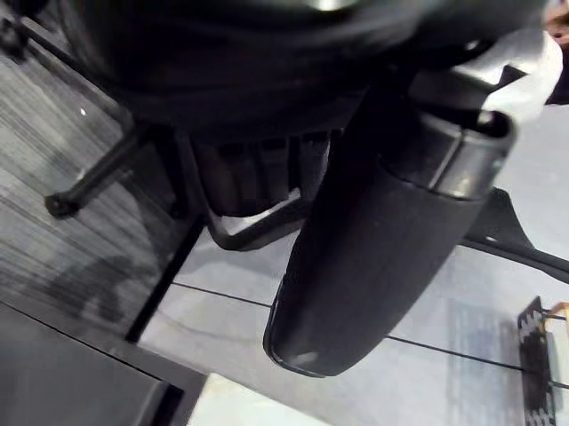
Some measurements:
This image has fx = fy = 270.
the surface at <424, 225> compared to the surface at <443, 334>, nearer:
the surface at <424, 225>
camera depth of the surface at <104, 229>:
30.5 inches
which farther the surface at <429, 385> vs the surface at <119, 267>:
the surface at <119, 267>
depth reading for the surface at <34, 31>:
21.0 inches
